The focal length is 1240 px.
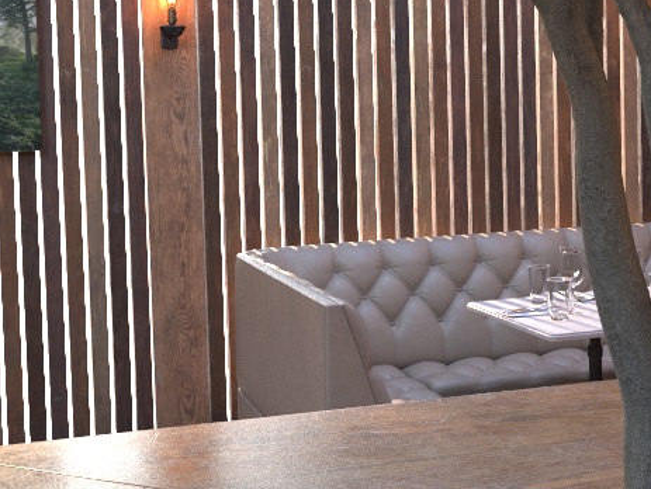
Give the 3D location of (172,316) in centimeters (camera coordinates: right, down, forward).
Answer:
(-71, 33, 583)

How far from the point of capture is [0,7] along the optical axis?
5413mm

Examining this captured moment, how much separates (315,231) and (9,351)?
4.94ft

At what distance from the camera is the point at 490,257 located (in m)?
6.01

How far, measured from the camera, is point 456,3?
6054 millimetres

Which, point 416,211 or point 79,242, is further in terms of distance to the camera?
point 416,211

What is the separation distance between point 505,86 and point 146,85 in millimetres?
1787

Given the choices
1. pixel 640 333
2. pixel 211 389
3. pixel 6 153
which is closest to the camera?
pixel 640 333

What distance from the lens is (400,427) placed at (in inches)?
83.3

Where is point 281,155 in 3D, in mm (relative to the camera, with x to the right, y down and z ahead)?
(-207, -427, 5922)

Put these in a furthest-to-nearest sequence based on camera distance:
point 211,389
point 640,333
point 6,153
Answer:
1. point 211,389
2. point 6,153
3. point 640,333

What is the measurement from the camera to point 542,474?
1.84 meters

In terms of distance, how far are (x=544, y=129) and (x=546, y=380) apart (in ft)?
4.57

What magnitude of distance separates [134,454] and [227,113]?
3.91m

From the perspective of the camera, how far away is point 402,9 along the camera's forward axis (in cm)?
598

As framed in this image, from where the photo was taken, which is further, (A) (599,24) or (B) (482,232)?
(B) (482,232)

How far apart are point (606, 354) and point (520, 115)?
1.29m

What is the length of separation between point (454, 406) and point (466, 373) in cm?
338

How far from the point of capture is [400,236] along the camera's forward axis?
611cm

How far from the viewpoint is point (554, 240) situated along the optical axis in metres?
6.11

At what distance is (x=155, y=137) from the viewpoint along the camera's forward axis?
5.72 m

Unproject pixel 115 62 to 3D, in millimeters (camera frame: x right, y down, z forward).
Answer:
(-949, -827, 5638)
